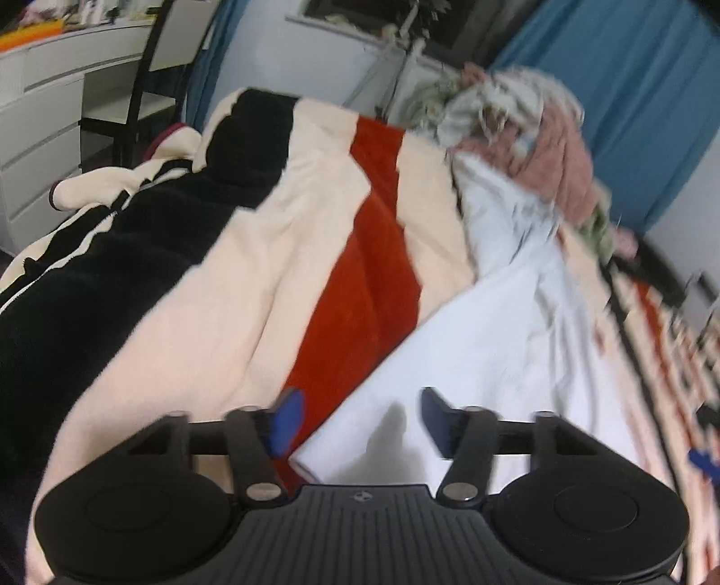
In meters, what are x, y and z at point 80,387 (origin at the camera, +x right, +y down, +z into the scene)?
(-0.141, 0.037, 0.119)

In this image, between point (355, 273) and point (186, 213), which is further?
point (355, 273)

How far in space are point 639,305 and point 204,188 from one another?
3.101ft

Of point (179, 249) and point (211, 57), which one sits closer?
point (179, 249)

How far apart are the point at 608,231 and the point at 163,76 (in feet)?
7.604

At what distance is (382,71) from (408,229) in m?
1.250

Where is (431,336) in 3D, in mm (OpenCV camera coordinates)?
(53, 18, 257)

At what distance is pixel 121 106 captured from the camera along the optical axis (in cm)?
85.4

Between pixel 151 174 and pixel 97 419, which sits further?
pixel 151 174

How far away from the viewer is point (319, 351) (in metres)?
0.208

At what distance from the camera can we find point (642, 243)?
1520 mm

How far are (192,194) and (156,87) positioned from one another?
1.736m

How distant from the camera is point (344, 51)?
4.200 ft

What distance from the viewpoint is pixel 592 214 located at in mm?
1206

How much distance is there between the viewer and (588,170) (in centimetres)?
106.5

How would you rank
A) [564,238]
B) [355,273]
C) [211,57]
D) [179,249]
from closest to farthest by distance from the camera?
[179,249] < [355,273] < [564,238] < [211,57]

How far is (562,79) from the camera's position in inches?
45.41

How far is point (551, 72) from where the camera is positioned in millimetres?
1141

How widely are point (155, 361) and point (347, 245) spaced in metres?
0.178

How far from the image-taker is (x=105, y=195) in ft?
0.780

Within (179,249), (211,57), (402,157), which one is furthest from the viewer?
(211,57)

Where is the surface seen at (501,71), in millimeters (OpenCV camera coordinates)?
(617, -1088, 1117)

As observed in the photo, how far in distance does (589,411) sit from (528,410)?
0.111m
